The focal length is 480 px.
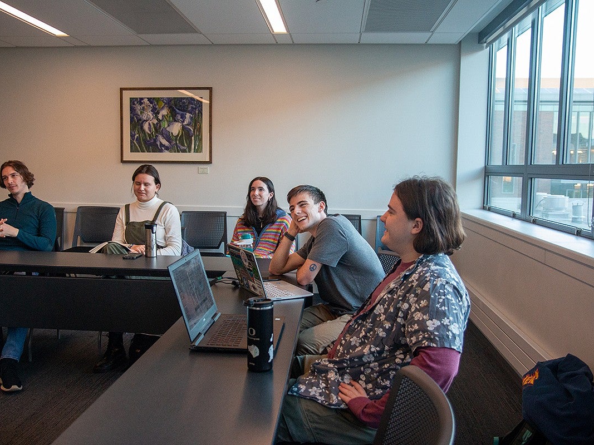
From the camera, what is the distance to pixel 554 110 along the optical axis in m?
3.26

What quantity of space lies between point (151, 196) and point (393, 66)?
2.85 meters

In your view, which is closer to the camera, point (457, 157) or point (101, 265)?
point (101, 265)

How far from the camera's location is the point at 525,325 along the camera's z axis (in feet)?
9.90

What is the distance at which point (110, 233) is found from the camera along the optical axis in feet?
16.5

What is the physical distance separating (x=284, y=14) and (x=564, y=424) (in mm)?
3480

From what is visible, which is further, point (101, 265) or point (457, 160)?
point (457, 160)

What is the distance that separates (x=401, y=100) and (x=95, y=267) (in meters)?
3.49

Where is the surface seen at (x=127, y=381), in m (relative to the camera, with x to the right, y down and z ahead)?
(-0.46, 0.43, 1.30)

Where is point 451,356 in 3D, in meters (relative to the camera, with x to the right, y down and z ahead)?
(0.40, 0.35, 1.25)

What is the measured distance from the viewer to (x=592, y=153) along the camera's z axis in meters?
2.74

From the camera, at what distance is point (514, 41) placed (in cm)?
412

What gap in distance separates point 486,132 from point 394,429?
4316 mm

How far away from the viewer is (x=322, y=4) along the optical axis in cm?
372

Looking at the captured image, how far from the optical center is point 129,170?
5.27m

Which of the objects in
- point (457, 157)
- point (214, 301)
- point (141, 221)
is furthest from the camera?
point (457, 157)

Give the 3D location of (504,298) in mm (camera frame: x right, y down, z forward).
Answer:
(1485, 547, 3428)

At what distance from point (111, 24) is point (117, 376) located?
311 centimetres

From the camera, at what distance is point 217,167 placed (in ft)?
17.0

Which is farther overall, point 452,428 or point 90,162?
point 90,162

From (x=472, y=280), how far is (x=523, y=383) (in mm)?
2129

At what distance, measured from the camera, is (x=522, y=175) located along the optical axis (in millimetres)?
3808

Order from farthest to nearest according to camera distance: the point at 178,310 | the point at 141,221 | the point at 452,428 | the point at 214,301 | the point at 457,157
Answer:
the point at 457,157, the point at 141,221, the point at 178,310, the point at 214,301, the point at 452,428
